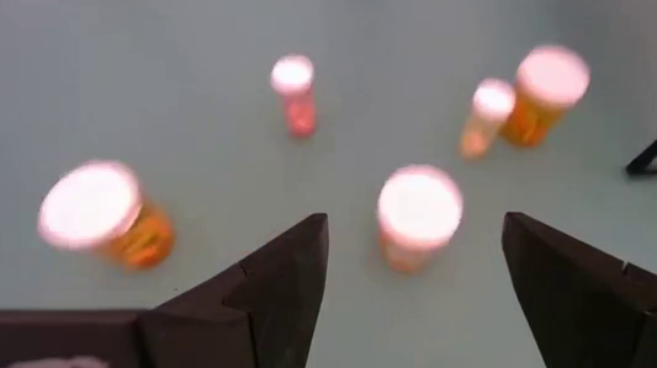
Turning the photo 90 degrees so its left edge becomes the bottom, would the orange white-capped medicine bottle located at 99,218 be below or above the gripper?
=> below
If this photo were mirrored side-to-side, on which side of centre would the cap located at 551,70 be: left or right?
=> left
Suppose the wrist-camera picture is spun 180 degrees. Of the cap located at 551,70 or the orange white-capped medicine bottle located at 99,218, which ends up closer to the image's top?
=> the orange white-capped medicine bottle
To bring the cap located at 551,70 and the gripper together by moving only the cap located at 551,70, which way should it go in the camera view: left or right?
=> left
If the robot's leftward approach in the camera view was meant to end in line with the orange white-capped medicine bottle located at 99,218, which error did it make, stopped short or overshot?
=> stopped short
